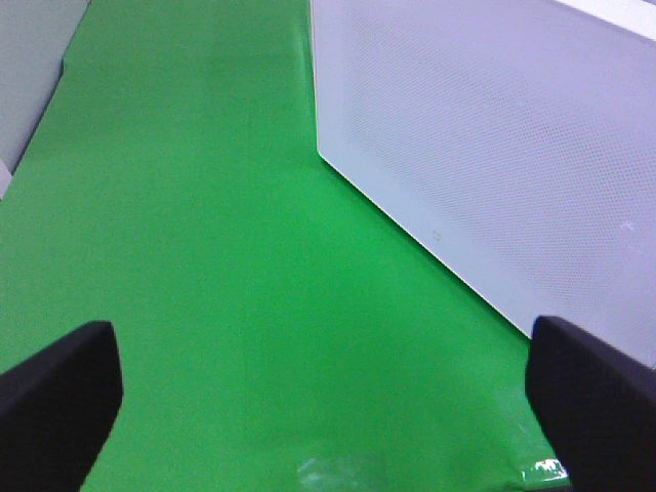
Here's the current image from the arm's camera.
In this picture, the green cloth at (206, 205) is left of the gripper or right?
1: right 2: left
2: left
